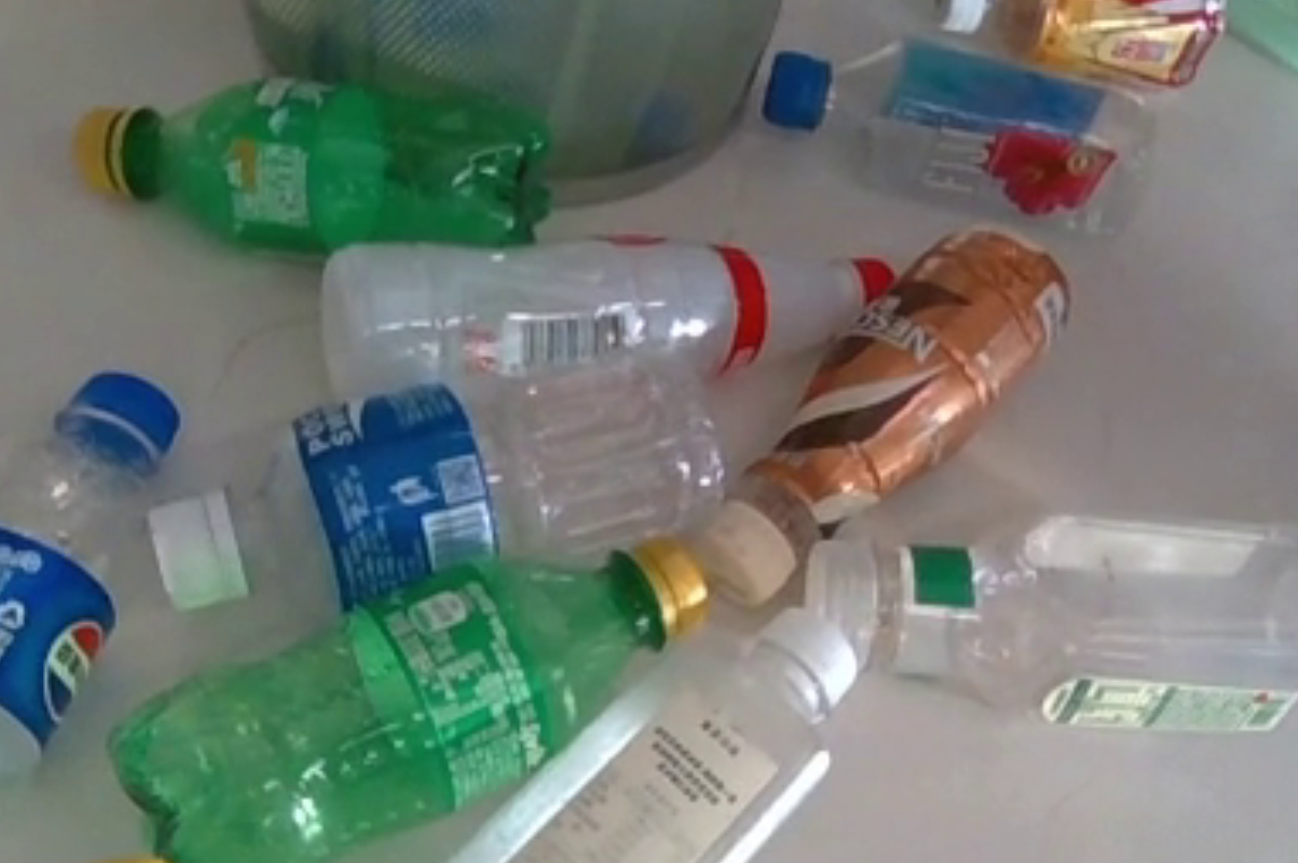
> To tow the yellow cap at column 671, row 565 farther from the green bottle at column 412, row 711, which way should the robot drag it, right or left?
a: right
b: left
a
> If a divider is placed between the yellow cap at column 671, row 565 and the green bottle at column 412, row 711, on which side of it in the image does the yellow cap at column 671, row 565 end up, left or right?
a: right
b: left
a
